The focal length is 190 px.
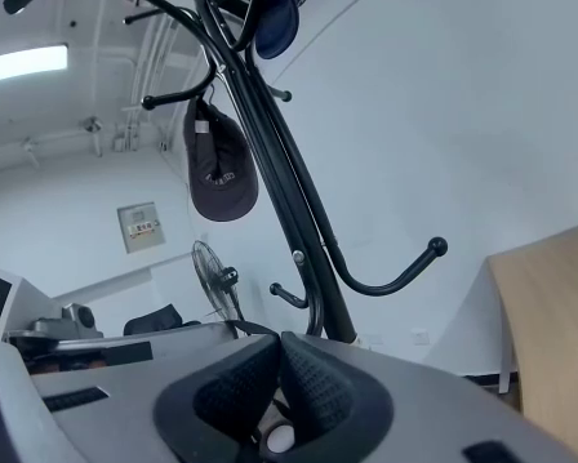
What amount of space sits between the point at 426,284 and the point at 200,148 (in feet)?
3.594

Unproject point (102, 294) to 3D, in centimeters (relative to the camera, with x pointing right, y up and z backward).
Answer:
(-203.3, -69.3, -156.1)

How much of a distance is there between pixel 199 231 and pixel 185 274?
0.596m

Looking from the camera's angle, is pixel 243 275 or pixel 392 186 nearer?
pixel 392 186

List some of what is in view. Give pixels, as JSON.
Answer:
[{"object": "white bead", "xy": [276, 436]}]

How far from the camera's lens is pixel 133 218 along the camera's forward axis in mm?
1969

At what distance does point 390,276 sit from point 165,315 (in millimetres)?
1286

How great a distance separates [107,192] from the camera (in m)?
1.816

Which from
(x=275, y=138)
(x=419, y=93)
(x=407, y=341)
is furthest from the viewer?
(x=407, y=341)

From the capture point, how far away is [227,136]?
1.339ft

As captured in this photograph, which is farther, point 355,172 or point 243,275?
point 243,275

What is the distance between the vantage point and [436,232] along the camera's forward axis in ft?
2.575

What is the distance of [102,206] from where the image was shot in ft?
5.724

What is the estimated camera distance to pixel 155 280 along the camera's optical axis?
77.75 inches

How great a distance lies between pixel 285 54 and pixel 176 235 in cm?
225.2

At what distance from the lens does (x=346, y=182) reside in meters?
1.037

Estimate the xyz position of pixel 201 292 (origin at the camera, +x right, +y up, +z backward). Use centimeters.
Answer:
(-110.0, -77.3, -227.9)

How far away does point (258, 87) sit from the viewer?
20.9cm
